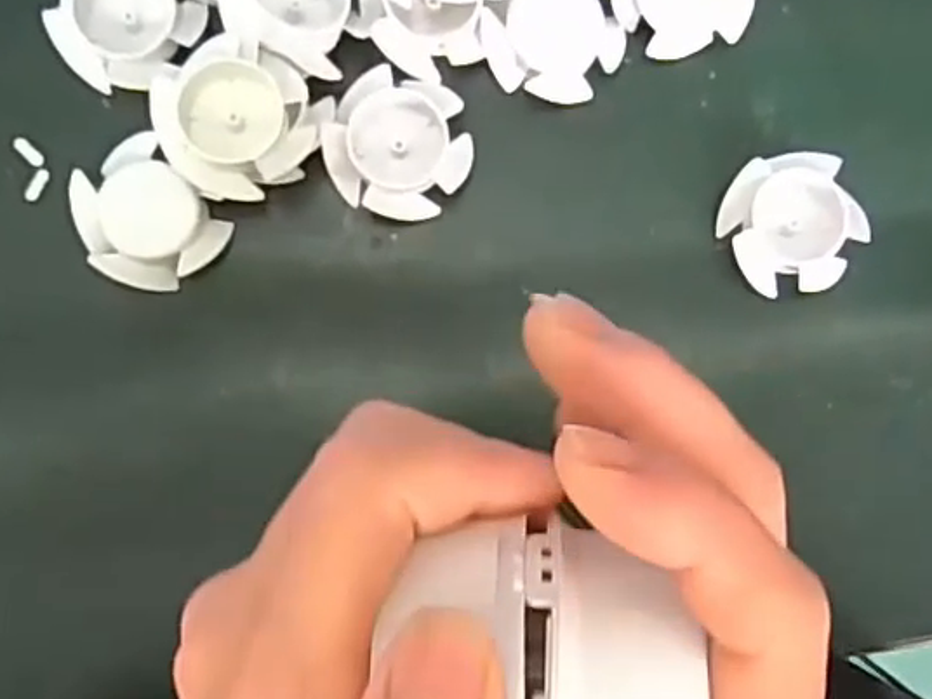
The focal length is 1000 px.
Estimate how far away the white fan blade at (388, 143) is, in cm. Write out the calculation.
Edge pixels: (387, 64), (388, 219)
Real size ≈ 4.4 cm
Apparent size = √((388 − 387)² + (219 − 64)²) = 155 px
Depth = focal length × real size / apparent size = 1000 × 4.4 / 155 = 28.4 cm
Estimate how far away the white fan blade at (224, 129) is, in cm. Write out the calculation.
Edge pixels: (150, 118), (320, 118)
Real size ≈ 4.7 cm
Apparent size = 320 − 150 = 170 px
Depth = focal length × real size / apparent size = 1000 × 4.7 / 170 = 27.6 cm
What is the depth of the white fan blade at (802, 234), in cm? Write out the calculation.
Edge pixels: (715, 225), (870, 225)
Real size ≈ 4.6 cm
Apparent size = 870 − 715 = 155 px
Depth = focal length × real size / apparent size = 1000 × 4.6 / 155 = 29.7 cm
